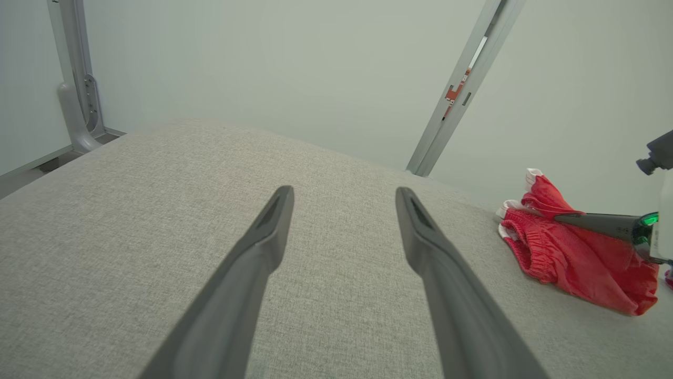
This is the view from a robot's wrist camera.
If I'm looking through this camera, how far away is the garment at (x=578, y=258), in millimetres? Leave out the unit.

278

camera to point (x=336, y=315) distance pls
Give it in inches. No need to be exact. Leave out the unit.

8

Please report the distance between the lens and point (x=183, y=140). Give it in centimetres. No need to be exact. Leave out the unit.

35

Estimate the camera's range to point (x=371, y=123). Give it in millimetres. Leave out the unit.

721

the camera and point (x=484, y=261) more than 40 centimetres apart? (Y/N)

N

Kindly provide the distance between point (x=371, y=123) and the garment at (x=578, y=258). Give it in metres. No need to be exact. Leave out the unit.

0.54

